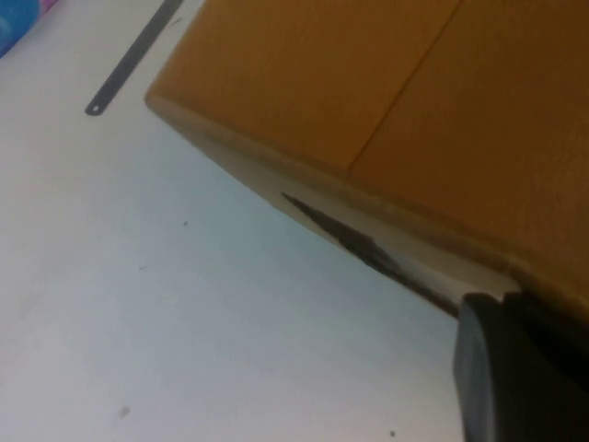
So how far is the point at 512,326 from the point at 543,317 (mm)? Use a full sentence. As the crow flies, the point at 512,326 to the point at 543,317 is 10 mm.
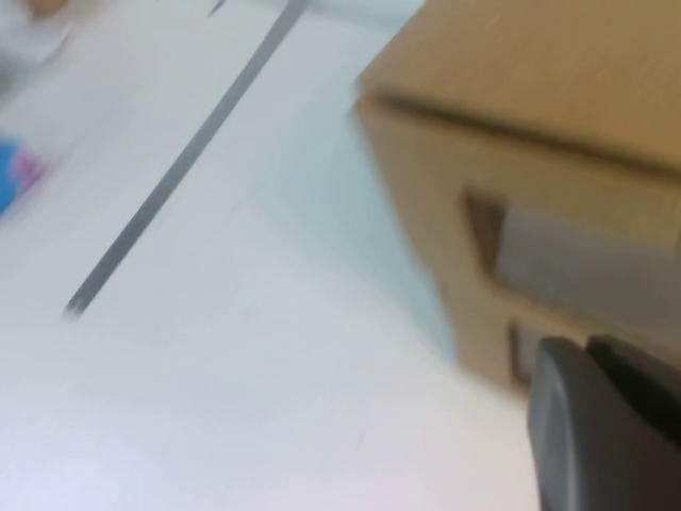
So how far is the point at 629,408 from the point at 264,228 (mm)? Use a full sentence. As the crow flies, the point at 629,408 to the point at 264,228 is 548 mm.
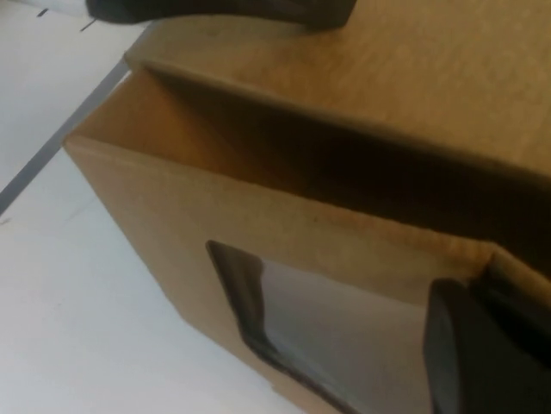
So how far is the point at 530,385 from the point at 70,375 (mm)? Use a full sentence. As the crow flies, the point at 530,385 to the point at 70,375 is 412 mm.
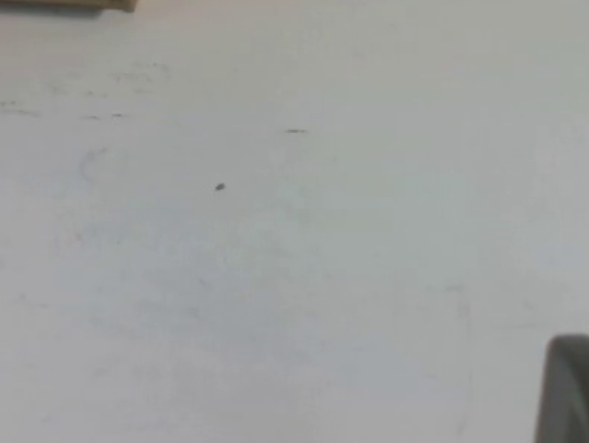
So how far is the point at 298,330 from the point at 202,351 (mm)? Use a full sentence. As the crow flies, the point at 298,330 to the point at 202,351 is 22 mm.
